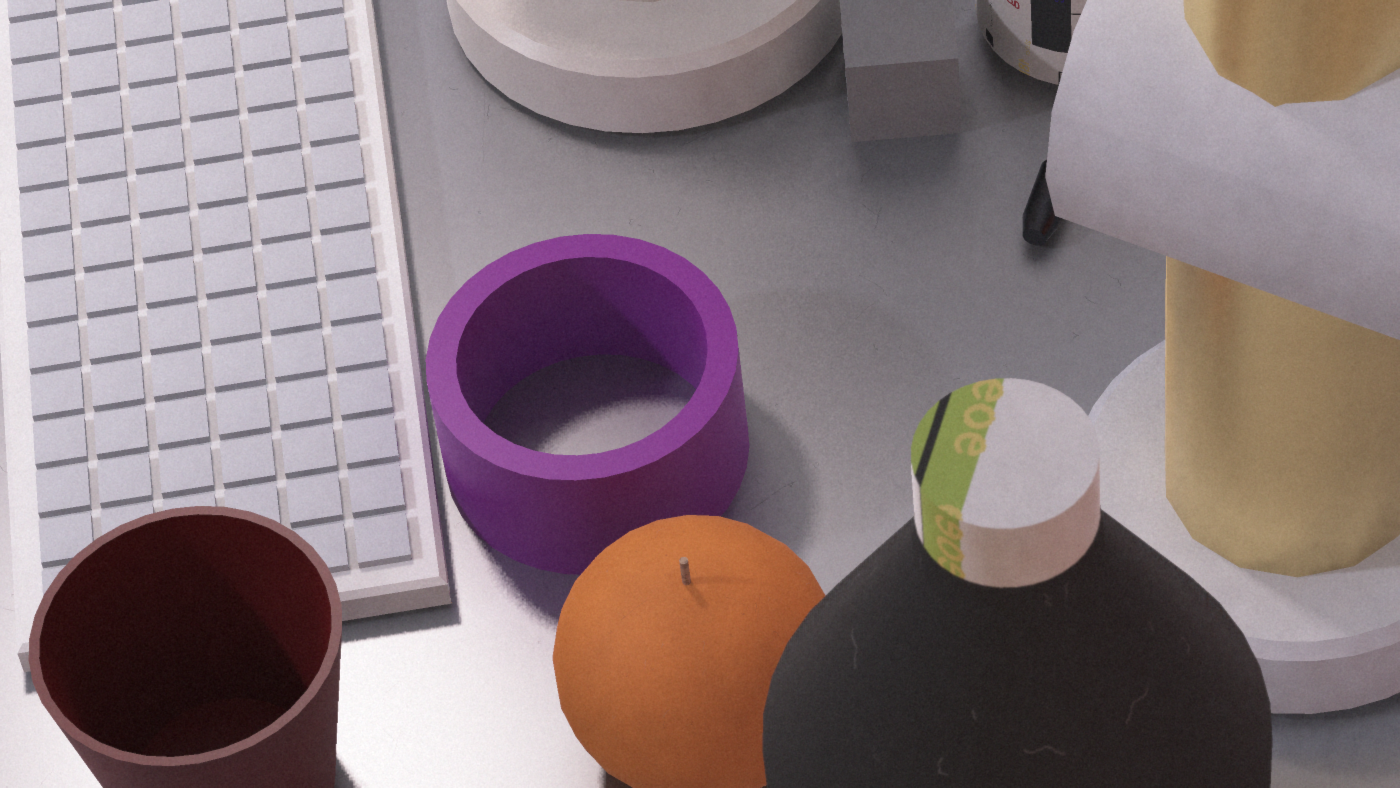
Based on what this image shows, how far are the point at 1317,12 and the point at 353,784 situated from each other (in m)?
0.384

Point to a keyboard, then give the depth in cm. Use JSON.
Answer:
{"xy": [209, 288], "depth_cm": 140.5}

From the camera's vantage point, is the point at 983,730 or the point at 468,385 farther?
the point at 468,385

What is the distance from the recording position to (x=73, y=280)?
1.412m

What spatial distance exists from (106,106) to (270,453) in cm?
15.9

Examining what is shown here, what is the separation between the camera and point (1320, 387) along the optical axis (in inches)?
47.78

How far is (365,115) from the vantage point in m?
1.449

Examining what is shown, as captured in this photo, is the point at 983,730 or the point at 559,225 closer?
the point at 983,730

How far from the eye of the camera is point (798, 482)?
1.361m

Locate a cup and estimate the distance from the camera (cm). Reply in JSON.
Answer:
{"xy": [194, 654], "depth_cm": 130.9}

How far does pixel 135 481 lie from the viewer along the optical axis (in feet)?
4.462

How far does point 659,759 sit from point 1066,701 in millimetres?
531

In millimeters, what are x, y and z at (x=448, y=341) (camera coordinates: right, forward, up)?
(-76, 1344, 16)

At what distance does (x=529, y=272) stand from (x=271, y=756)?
19.8 centimetres

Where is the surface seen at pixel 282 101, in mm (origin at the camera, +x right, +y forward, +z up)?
(-136, 1452, 95)

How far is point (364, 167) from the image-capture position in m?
1.435

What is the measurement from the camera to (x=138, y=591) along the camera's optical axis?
4.220ft

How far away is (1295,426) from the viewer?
122.7 cm

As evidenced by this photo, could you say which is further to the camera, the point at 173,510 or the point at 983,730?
the point at 173,510
